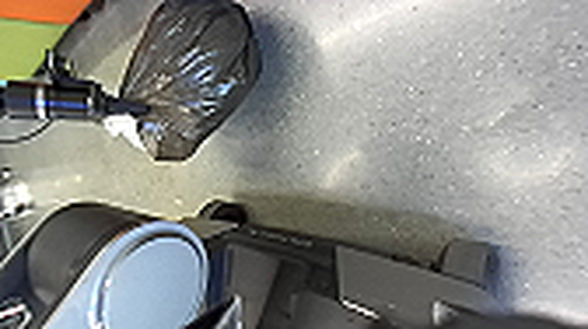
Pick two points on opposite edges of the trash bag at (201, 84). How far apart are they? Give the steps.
Actual span ≈ 20.3 cm
Endpoints: (138, 53), (239, 103)
Span in the image = sqrt((239 - 138)^2 + (103 - 53)^2) = 113 px
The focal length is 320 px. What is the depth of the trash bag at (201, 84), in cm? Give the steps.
Depth = focal length * actual span / span in the image = 320 * 20.3 / 113 = 57.5 cm
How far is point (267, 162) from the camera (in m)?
0.78
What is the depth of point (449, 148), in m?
0.53
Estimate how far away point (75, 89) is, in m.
0.54
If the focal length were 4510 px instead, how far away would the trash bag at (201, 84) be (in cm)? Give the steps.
Depth = focal length * actual span / span in the image = 4510 * 20.3 / 113 = 810.2 cm
